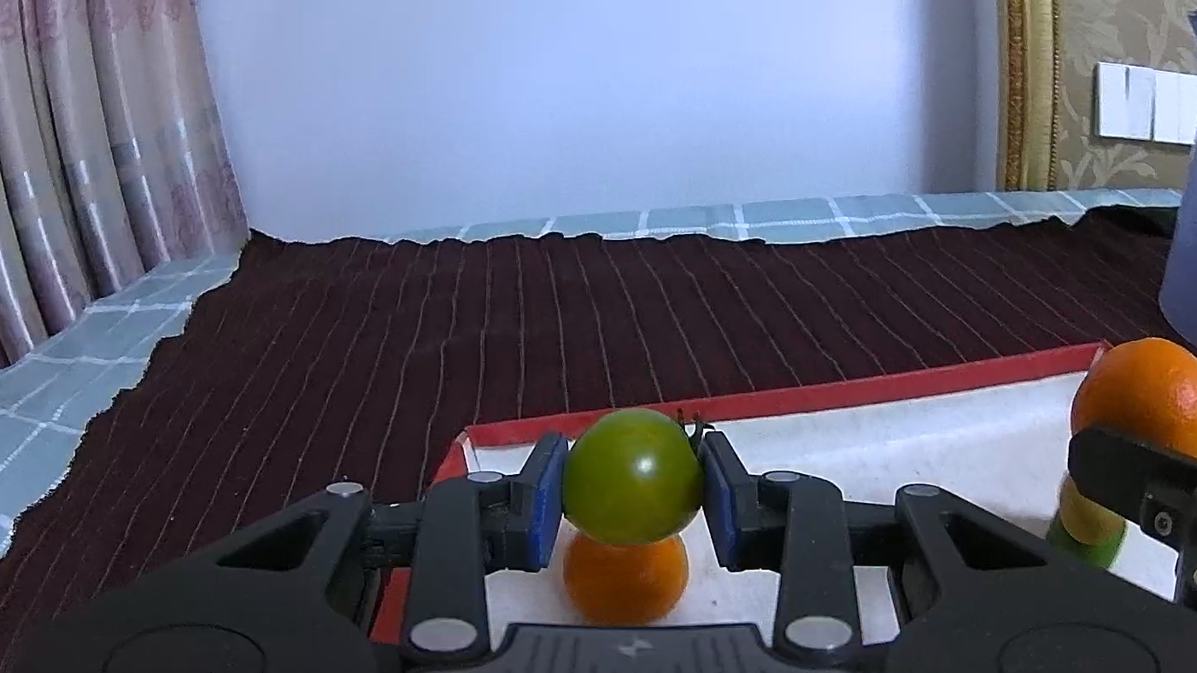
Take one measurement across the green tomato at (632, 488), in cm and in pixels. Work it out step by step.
True size ≈ 3.0 cm
Edge pixels: (632, 409), (632, 544)
Size in the image = 544 − 409 = 135 px
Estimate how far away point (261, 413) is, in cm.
34.3
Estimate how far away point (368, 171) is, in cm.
94.1
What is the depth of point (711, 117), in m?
0.816
